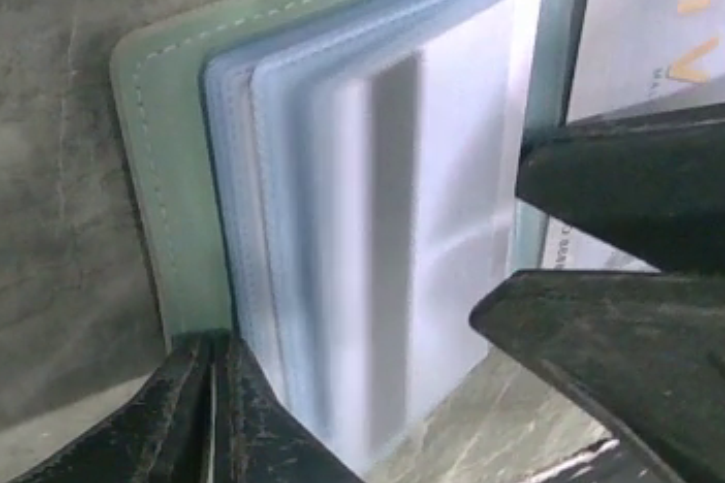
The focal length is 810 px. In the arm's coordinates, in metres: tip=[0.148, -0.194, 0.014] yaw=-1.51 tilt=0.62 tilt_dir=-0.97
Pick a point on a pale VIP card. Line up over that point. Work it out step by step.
Pale VIP card: pixel (690, 5)
Where the gripper would land: (226, 330)
Gap right in the picture ≈ 0.095 m
Gap up in the picture ≈ 0.052 m
Picture right, in the arm's axes = (cos(yaw), sin(yaw)) = (cos(-1.51), sin(-1.51)) = (0.061, -0.998)
Picture up, in the arm's axes = (-sin(yaw), cos(yaw)) = (0.998, 0.061)
Move = gap right × picture right + gap up × picture up = 0.095 × (0.061, -0.998) + 0.052 × (0.998, 0.061) = (0.058, -0.092) m
Target = tip + move = (0.148, -0.194) + (0.058, -0.092) = (0.206, -0.286) m
Length of the move = √(0.058² + (-0.092)²) = 0.109 m
Lined up before the move (within 0.02 m)? 0.109 ≥ 0.02, so no
